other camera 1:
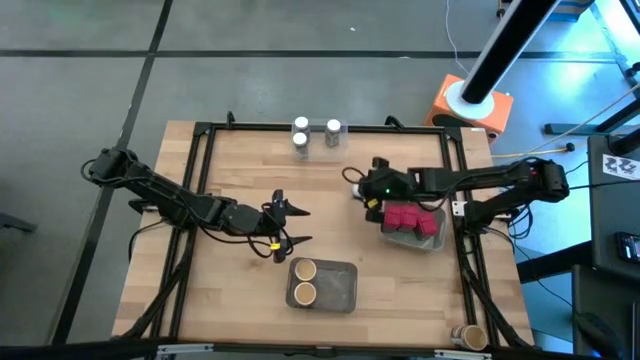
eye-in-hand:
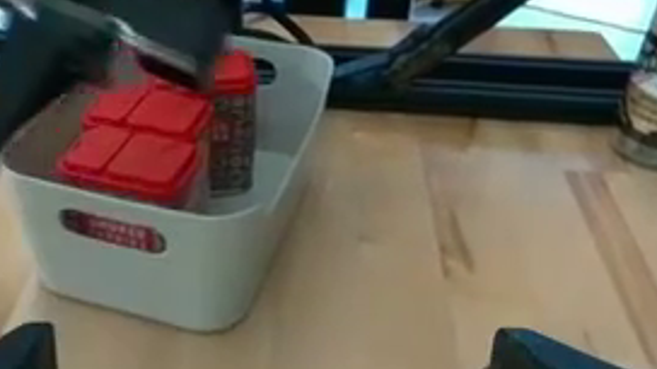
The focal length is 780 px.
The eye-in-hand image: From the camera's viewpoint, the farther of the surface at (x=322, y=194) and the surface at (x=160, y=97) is the surface at (x=322, y=194).
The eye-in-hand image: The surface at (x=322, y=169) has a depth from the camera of 0.544 metres.
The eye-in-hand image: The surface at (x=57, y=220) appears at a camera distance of 0.370 metres.
